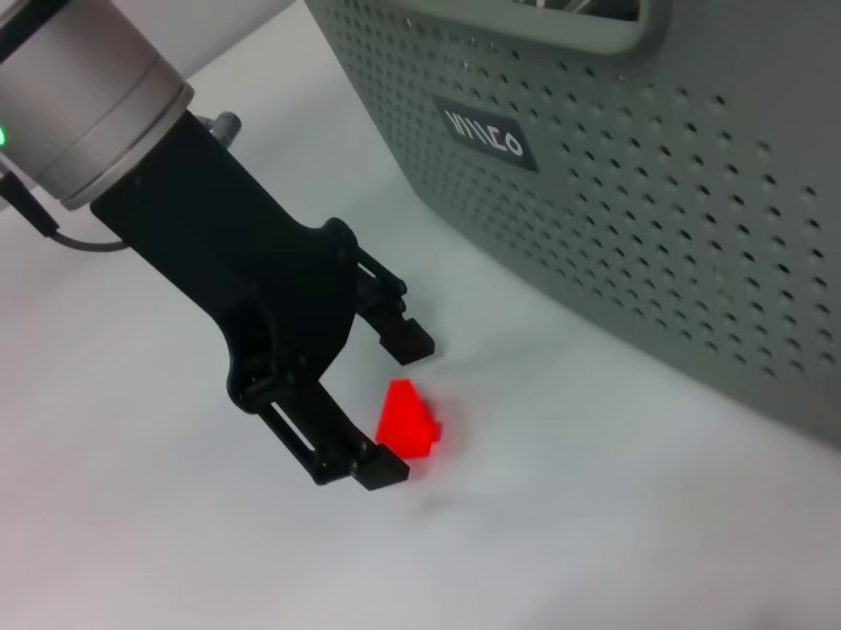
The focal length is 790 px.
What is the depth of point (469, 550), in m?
0.29
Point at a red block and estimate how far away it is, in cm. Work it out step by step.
Position in the image: (409, 420)
Opposite edges: (382, 413), (440, 428)
Span in pixels = √((440 - 382)² + (428 - 413)²) = 60 px
Real span ≈ 2.5 cm
Depth = focal length × real span / span in pixels = 790 × 2.5 / 60 = 32.9 cm
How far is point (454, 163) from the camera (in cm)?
32.7
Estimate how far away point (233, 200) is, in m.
0.24
